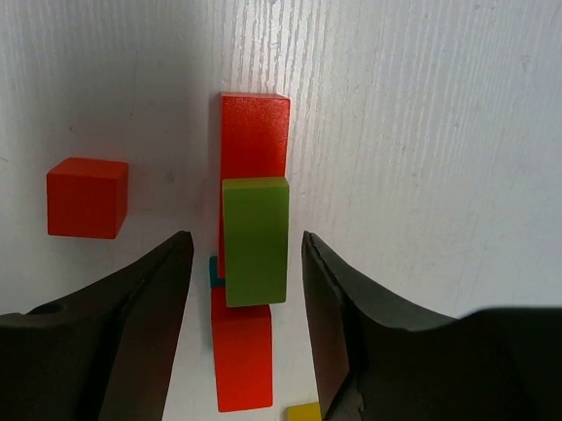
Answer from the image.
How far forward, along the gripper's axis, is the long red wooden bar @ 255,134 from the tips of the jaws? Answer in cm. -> 2.7 centimeters
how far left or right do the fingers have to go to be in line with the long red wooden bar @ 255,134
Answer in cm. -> right by 0.3 centimeters
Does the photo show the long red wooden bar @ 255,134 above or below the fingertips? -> above
